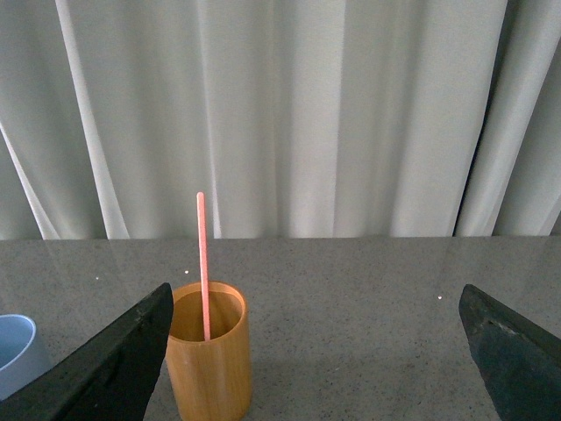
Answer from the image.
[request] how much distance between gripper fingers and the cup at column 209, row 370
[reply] 236 millimeters
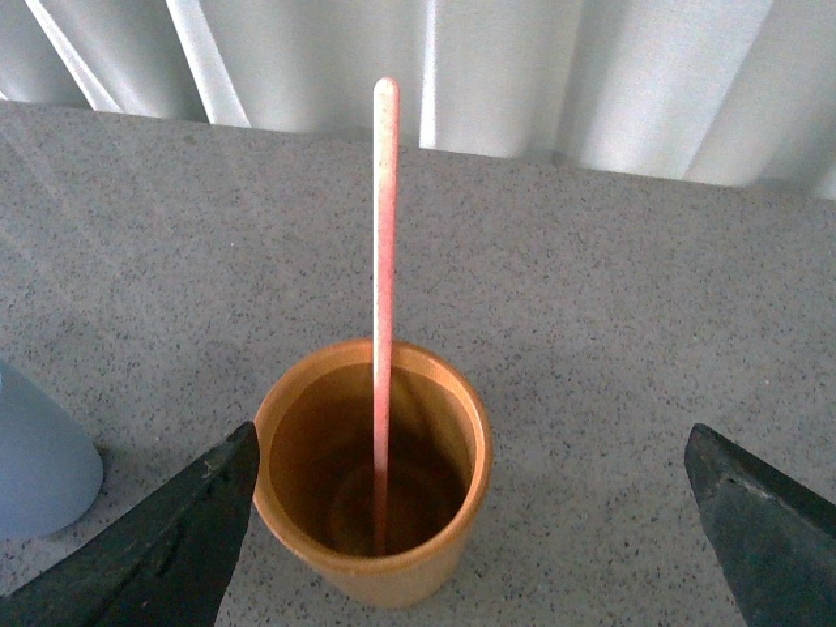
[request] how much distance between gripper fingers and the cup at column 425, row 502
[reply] 190 millimeters
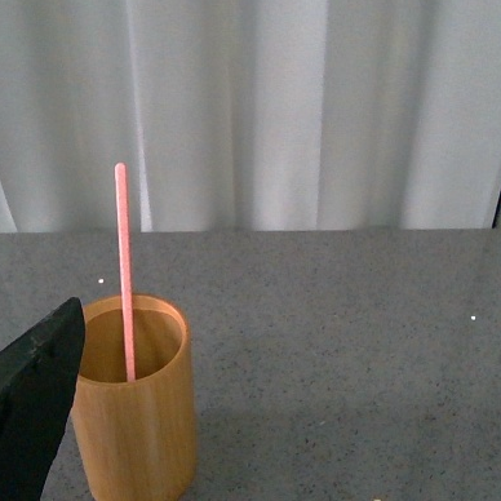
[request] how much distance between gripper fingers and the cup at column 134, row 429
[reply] 239 millimeters
